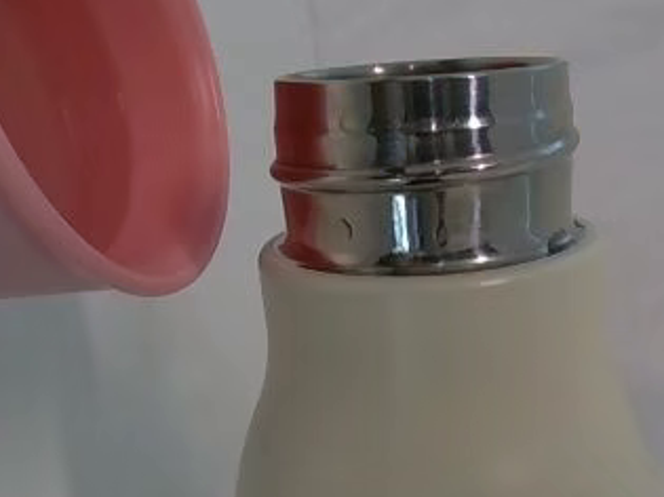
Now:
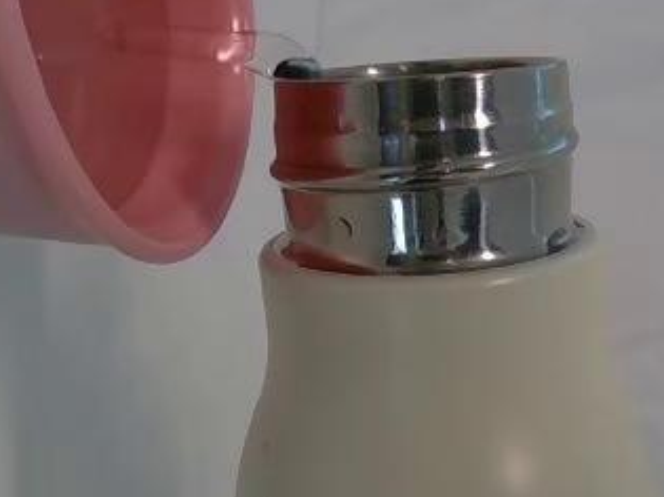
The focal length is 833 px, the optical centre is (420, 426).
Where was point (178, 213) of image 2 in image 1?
[167, 248]
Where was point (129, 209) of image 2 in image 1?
[117, 251]
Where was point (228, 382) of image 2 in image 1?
hidden
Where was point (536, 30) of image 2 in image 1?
[523, 15]
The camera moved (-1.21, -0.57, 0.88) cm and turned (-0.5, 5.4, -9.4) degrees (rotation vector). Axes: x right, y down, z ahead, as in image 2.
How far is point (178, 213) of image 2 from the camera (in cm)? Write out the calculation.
Match in image 1: (167, 248)
Lens distortion: small
Without the rotation = (167, 248) rotated by (0.5, -5.4, 9.4) degrees = (113, 188)
Parallax in x = 113 - 178 = -65 px
Pixels from centre = 113 - 420 = -307 px
Depth = (focal length * move right - pixels from centre * move ahead) / parallax = (833 * (-1.21) - (-307) * 0.88) / (-65) = (-1007.93 - (-270.16)) / (-65) = -737.77 / (-65) = 11.4 cm
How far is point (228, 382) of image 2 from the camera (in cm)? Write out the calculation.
Match in image 1: hidden, so can't triangulate
Depth: about 35.8 cm
